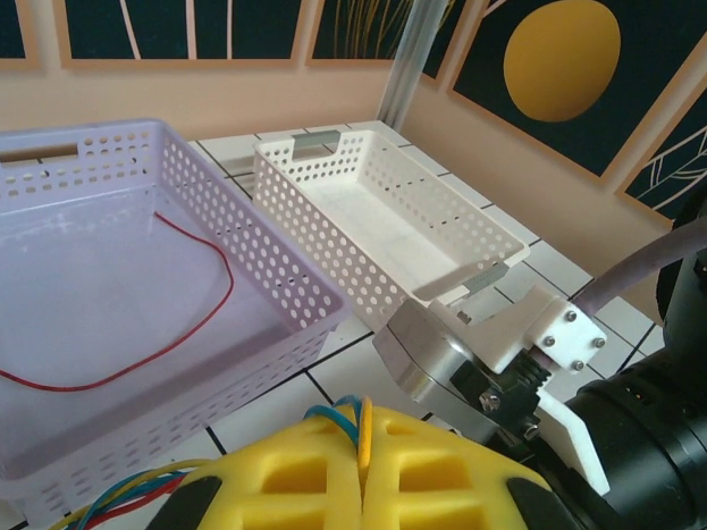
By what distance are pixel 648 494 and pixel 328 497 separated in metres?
0.154

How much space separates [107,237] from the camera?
0.458 m

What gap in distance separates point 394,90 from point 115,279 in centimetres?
66.8

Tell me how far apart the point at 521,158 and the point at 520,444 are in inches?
27.51

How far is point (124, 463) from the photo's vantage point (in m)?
0.289

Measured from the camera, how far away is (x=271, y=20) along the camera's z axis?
62.8 cm

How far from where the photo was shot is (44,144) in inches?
16.92

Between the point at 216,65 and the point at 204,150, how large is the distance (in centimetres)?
11.6

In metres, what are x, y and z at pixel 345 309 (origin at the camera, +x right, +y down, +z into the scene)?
(-0.007, 0.036, 0.368)

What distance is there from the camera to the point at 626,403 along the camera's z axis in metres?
0.174

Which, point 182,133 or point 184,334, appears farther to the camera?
point 182,133

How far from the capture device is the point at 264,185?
53.2 centimetres

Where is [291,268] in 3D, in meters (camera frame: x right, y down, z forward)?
(-0.057, 0.003, 0.413)

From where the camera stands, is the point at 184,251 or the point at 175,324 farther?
the point at 184,251

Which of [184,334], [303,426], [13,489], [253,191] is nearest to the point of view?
[303,426]

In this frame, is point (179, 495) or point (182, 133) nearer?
point (179, 495)

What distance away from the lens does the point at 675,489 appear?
15.9 cm

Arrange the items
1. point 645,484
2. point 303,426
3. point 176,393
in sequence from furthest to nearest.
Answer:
point 176,393 > point 645,484 > point 303,426

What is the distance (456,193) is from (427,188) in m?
0.046

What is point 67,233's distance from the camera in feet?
1.469

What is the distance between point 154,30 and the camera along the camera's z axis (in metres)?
0.531

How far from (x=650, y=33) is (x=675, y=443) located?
2.136 ft

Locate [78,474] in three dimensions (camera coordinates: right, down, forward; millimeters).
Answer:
(-157, 120, 254)
